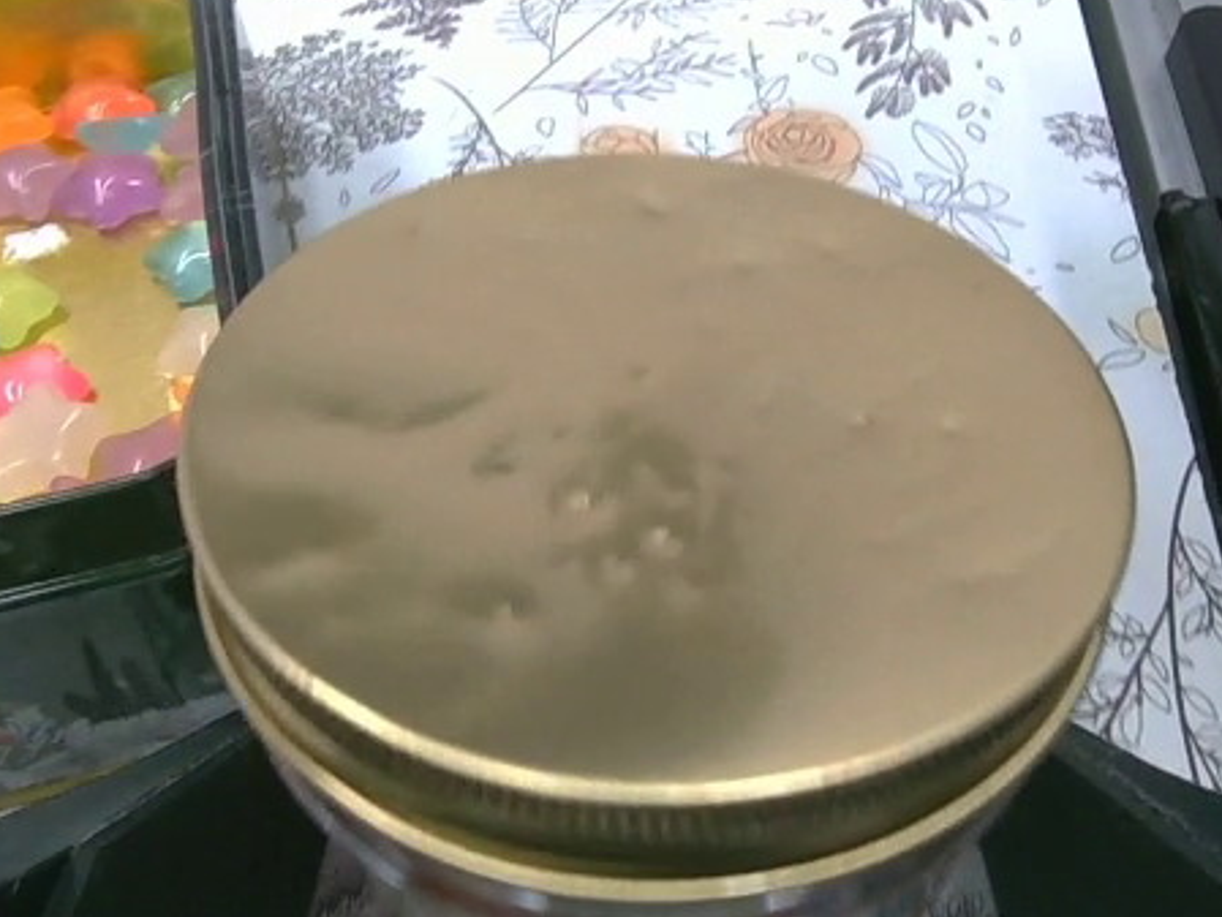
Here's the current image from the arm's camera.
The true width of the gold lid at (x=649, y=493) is 8cm.
